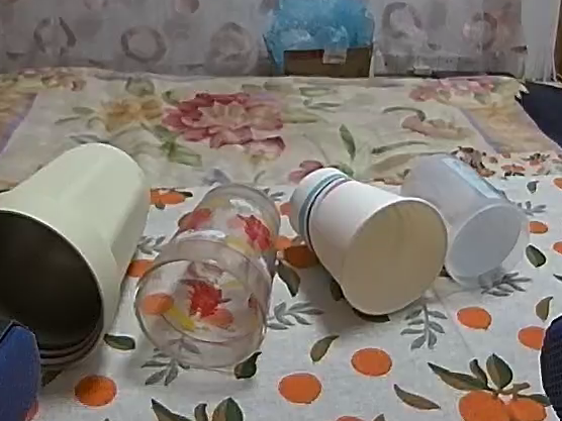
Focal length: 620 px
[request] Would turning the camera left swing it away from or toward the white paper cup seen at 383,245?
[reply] away from
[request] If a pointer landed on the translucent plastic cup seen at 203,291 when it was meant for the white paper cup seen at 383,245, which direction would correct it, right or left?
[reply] right
